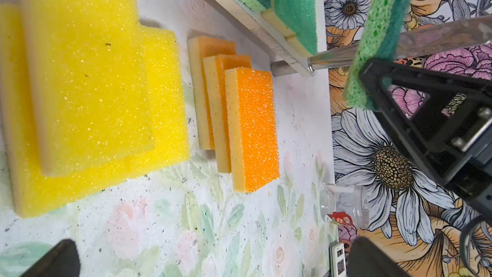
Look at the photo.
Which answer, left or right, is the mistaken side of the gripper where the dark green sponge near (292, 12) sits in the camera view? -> Left
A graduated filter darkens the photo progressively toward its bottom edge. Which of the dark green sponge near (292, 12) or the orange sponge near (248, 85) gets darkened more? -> The orange sponge
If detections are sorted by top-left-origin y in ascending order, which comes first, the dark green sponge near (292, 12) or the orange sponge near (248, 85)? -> The dark green sponge
